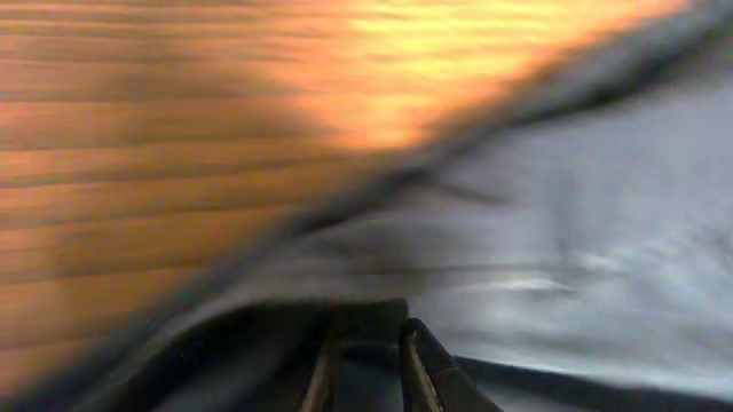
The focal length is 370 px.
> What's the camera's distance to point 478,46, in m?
I'd say 0.138 metres.
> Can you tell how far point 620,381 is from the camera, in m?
The depth is 0.136 metres.
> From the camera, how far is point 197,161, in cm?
Somewhere near 10.4 centimetres.
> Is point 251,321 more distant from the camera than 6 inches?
No
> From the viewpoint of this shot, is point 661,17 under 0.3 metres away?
Yes
